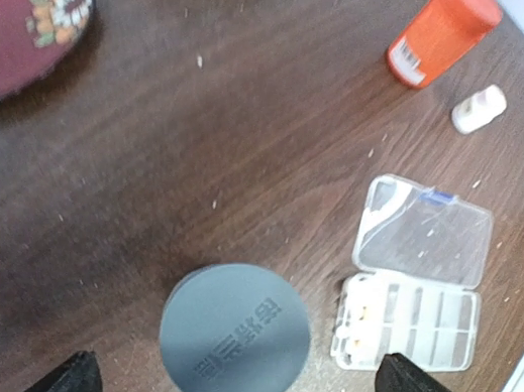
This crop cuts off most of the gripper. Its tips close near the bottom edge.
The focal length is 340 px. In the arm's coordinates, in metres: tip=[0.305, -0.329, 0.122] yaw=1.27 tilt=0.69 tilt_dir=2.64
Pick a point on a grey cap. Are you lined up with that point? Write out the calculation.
Grey cap: at (234, 328)
Going straight down, the gripper lands at: (235, 370)
Offset right in the image ~ 0.000 m
Offset up in the image ~ 0.015 m
Image right, in the arm's axes = (cos(yaw), sin(yaw)) = (cos(1.27), sin(1.27)) = (0.296, 0.955)
Image up, in the arm's axes = (-sin(yaw), cos(yaw)) = (-0.955, 0.296)
Move = offset right * image right + offset up * image up = 0.000 * (0.296, 0.955) + 0.015 * (-0.955, 0.296) = (-0.014, 0.004) m
Target = tip + move = (0.305, -0.329) + (-0.014, 0.004) = (0.291, -0.325) m
Length of the move = sqrt((-0.014)**2 + 0.004**2) = 0.015 m
Lined up (within 0.02 m)? 0.015 < 0.02, so yes
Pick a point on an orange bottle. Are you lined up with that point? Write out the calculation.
Orange bottle: at (461, 14)
Going straight down, the gripper lands at: (235, 370)
Offset right in the image ~ 0.168 m
Offset up in the image ~ 0.208 m
Image right, in the arm's axes = (cos(yaw), sin(yaw)) = (cos(1.27), sin(1.27)) = (0.296, 0.955)
Image up, in the arm's axes = (-sin(yaw), cos(yaw)) = (-0.955, 0.296)
Move = offset right * image right + offset up * image up = 0.168 * (0.296, 0.955) + 0.208 * (-0.955, 0.296) = (-0.149, 0.222) m
Target = tip + move = (0.305, -0.329) + (-0.149, 0.222) = (0.156, -0.107) m
Length of the move = sqrt((-0.149)**2 + 0.222**2) = 0.267 m
Lined up (within 0.02 m)? 0.267 >= 0.02, so no
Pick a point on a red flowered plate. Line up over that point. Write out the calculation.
Red flowered plate: at (3, 37)
Going straight down, the gripper lands at: (235, 370)
Offset right in the image ~ -0.185 m
Offset up in the image ~ 0.214 m
Image right, in the arm's axes = (cos(yaw), sin(yaw)) = (cos(1.27), sin(1.27)) = (0.296, 0.955)
Image up, in the arm's axes = (-sin(yaw), cos(yaw)) = (-0.955, 0.296)
Move = offset right * image right + offset up * image up = -0.185 * (0.296, 0.955) + 0.214 * (-0.955, 0.296) = (-0.259, -0.113) m
Target = tip + move = (0.305, -0.329) + (-0.259, -0.113) = (0.046, -0.442) m
Length of the move = sqrt((-0.259)**2 + (-0.113)**2) = 0.283 m
Lined up before the move (within 0.02 m)? 0.283 >= 0.02, so no
